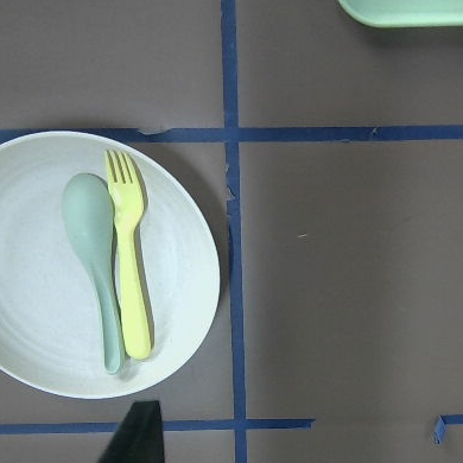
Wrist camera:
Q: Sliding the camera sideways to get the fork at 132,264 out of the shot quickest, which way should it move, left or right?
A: right
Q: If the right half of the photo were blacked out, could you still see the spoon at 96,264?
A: yes
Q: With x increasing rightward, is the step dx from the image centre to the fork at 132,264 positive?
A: no
